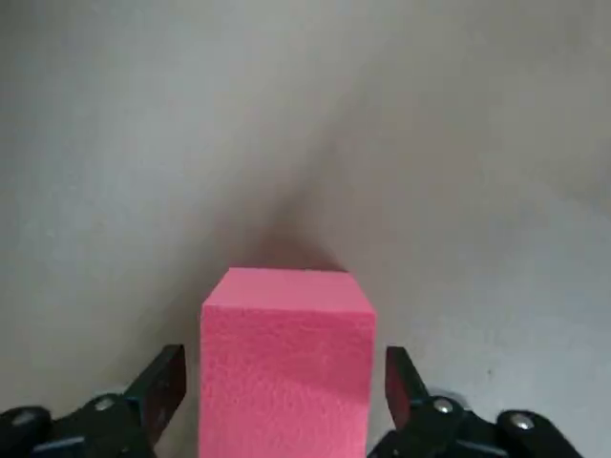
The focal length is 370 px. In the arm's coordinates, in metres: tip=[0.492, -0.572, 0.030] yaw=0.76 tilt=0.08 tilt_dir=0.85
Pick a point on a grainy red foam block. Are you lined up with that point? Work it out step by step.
Grainy red foam block: pixel (287, 363)
Going straight down, the gripper lands at: (287, 354)
Error right in the picture ≈ 0.000 m
Error up in the picture ≈ 0.016 m (measured parallel to the ground, though from here the point appears below the landing spot)
Picture right, in the arm's axes = (cos(yaw), sin(yaw)) = (cos(0.76), sin(0.76)) = (0.725, 0.689)
Picture up, in the arm's axes = (-sin(yaw), cos(yaw)) = (-0.689, 0.725)
Move = error right × picture right + error up × picture up = 0.000 × (0.725, 0.689) + 0.016 × (-0.689, 0.725) = (-0.011, 0.012) m
Target = tip + move = (0.492, -0.572) + (-0.011, 0.012) = (0.481, -0.560) m
Length of the move = √((-0.011)² + 0.012²) = 0.016 m
Lined up (within 0.02 m)? 0.016 < 0.02, so yes
